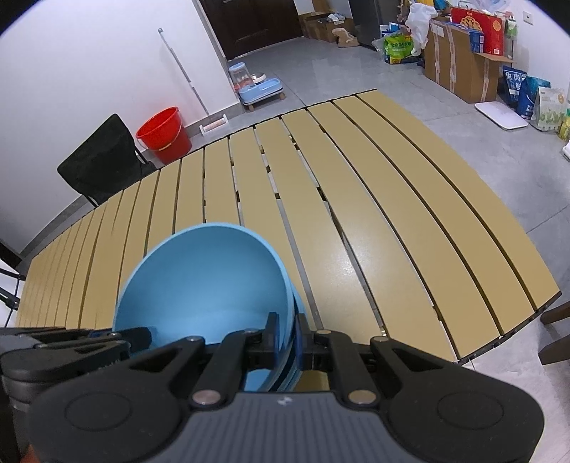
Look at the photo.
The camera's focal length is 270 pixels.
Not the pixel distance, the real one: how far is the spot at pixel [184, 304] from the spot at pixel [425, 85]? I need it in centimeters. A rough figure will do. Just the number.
194
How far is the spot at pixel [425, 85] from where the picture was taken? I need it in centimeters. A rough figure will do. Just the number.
133
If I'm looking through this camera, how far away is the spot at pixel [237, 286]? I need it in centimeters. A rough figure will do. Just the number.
18
